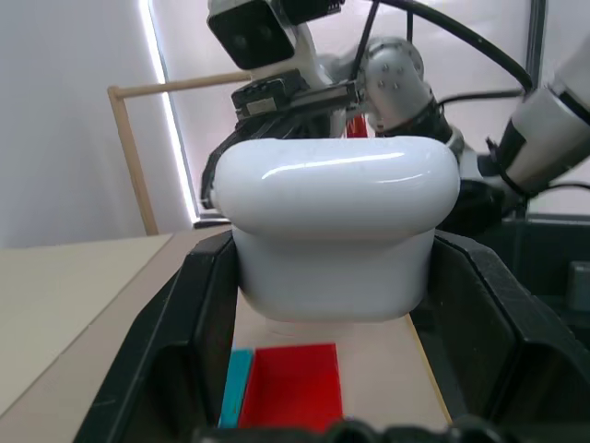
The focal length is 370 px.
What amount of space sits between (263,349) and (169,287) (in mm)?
251

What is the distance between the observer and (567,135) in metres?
0.271

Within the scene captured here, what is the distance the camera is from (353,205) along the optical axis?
7.4 cm

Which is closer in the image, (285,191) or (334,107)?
(285,191)

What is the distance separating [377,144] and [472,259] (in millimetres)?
32

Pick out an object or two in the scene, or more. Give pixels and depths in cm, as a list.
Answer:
- case (341, 222): 7.7 cm

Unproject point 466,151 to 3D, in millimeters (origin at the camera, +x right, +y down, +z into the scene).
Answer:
(163, -69, 341)

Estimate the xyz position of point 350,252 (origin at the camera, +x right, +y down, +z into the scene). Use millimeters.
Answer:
(13, 7, 86)

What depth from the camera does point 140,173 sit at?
1.075 metres

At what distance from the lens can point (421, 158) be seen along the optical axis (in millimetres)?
75

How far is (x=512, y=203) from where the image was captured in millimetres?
326

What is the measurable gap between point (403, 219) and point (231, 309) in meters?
0.046

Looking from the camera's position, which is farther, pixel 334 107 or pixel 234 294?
pixel 334 107

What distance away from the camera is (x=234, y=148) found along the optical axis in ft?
0.272

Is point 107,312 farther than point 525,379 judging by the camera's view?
Yes

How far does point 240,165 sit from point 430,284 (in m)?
0.058

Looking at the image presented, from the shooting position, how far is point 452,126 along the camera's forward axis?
1.120 ft

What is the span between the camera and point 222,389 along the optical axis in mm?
76
